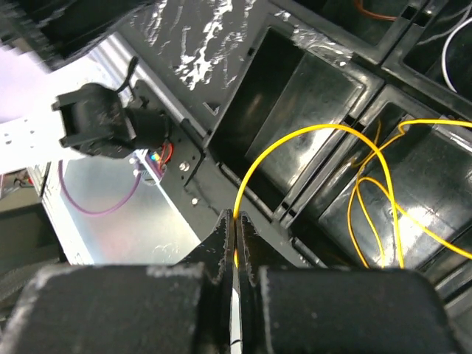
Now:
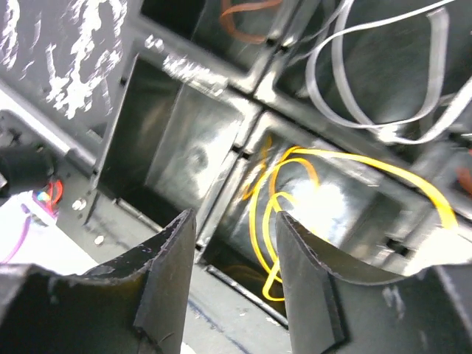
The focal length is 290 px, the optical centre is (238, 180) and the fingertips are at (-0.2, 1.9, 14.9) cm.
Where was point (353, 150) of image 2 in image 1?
out of view
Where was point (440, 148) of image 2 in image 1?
out of view
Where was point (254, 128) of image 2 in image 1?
[373, 100]
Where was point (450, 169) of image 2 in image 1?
out of view
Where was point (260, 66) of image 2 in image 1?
[391, 39]
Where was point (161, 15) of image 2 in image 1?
out of view
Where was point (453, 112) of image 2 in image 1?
out of view
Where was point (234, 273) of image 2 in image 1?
[318, 253]
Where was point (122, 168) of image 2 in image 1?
[231, 134]
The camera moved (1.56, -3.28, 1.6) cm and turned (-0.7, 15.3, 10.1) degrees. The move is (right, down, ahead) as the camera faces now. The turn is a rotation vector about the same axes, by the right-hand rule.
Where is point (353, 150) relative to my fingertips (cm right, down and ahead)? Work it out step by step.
Same point in image 1: out of view, so can't triangulate
Depth by eye: about 17.8 cm
Right of the camera = (x - centre x) * depth / focal length = (353 - 238) * 17.8 / 290 = 7.1 cm
Down from the camera = (y - centre y) * depth / focal length = (150 - 180) * 17.8 / 290 = -1.8 cm
From the fingertips = (right, down, depth) - fingertips = (7.1, -1.8, 17.8) - (-0.2, 1.9, 14.9) = (7.3, -3.7, 2.9) cm
Would the fingertips close on that exact spot? no
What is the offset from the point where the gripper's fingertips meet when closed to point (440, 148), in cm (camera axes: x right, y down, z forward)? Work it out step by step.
Same point in image 1: out of view, so can't triangulate
Depth by eye: about 16.2 cm
Right of the camera = (x - centre x) * depth / focal length = (440 - 238) * 16.2 / 290 = 11.3 cm
Down from the camera = (y - centre y) * depth / focal length = (148 - 180) * 16.2 / 290 = -1.8 cm
From the fingertips = (right, down, depth) - fingertips = (11.3, -1.8, 16.2) - (-0.2, 1.9, 14.9) = (11.5, -3.7, 1.3) cm
Would the fingertips close on that exact spot? no
